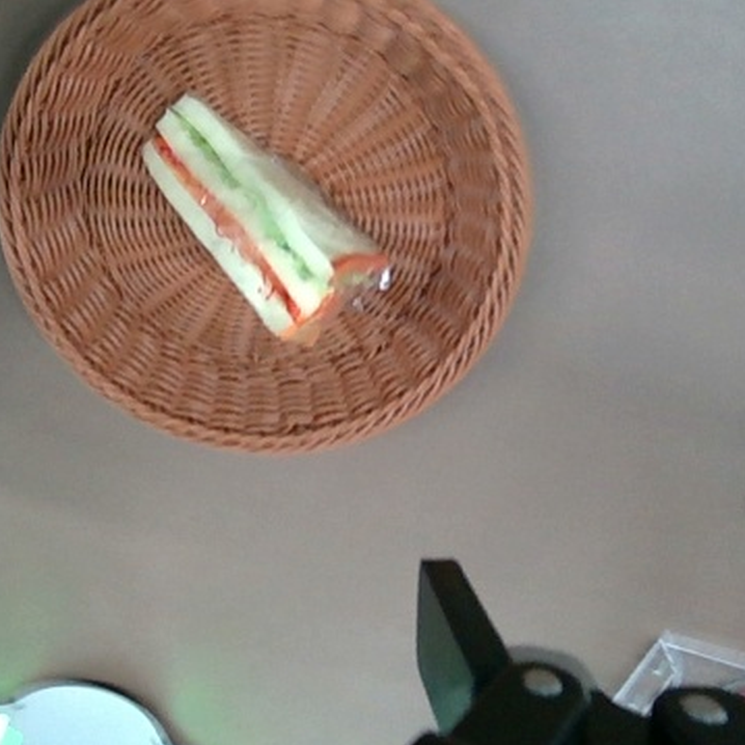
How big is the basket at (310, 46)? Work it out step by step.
Real size: about 29.1 cm
Edge pixels: (77, 9), (452, 383)
Size in pixels = sqrt((452 - 77)^2 + (383 - 9)^2) = 530 px
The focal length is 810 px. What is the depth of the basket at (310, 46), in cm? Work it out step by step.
Distance from the camera = focal length * real size / size in pixels = 810 * 29.1 / 530 = 44.5 cm
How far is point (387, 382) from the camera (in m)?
0.494
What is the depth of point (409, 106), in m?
0.451
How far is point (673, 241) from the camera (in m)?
0.487
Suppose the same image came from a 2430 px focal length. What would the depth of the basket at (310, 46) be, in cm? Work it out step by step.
Distance from the camera = focal length * real size / size in pixels = 2430 * 29.1 / 530 = 133.4 cm
